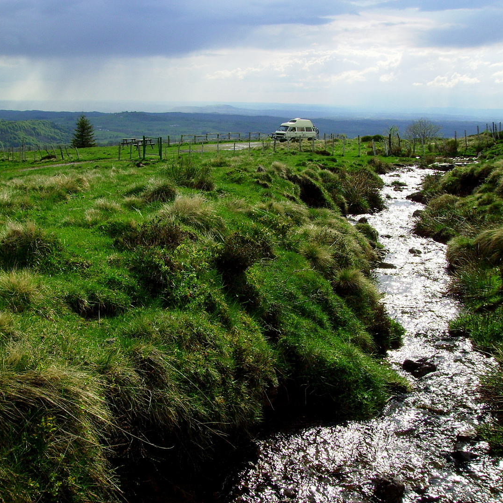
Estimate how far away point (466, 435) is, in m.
7.72
